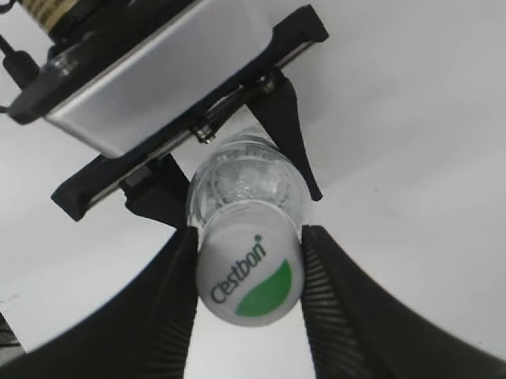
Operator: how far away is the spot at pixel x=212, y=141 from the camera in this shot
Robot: The camera is 0.278 m from the spot at pixel x=212, y=141.
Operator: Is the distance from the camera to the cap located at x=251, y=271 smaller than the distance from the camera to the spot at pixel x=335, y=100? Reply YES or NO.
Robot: YES.
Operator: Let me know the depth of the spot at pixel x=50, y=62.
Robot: Approximately 0.112 m.
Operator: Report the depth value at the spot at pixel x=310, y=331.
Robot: Close to 0.109 m.
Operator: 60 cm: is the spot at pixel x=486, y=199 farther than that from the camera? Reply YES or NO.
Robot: NO.
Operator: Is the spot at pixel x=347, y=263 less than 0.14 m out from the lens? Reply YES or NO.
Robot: YES.
